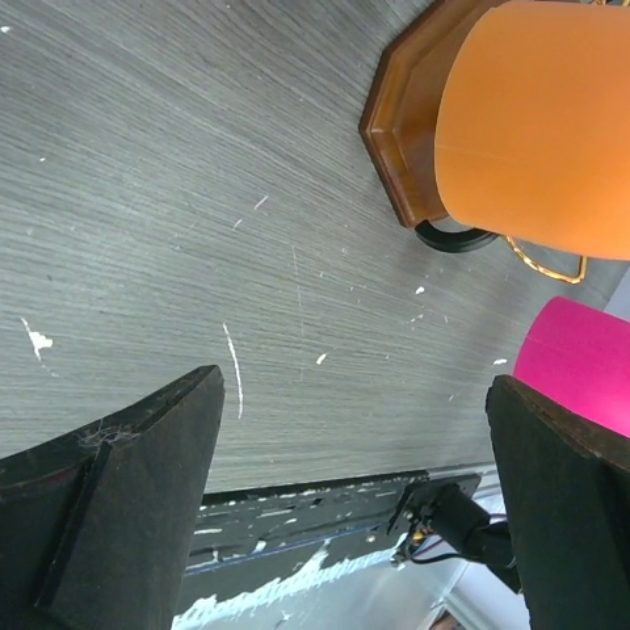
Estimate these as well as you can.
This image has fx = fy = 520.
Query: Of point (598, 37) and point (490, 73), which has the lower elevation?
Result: point (490, 73)
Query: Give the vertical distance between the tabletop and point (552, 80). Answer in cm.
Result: 15.4
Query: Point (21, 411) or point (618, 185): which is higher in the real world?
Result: point (618, 185)
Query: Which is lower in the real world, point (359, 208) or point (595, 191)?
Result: point (359, 208)
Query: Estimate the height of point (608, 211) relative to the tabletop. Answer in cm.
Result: 18.0
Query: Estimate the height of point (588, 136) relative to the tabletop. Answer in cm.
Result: 17.0
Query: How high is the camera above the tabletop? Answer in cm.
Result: 23.4
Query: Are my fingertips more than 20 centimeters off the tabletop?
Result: No.
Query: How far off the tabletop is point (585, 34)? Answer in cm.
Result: 15.5
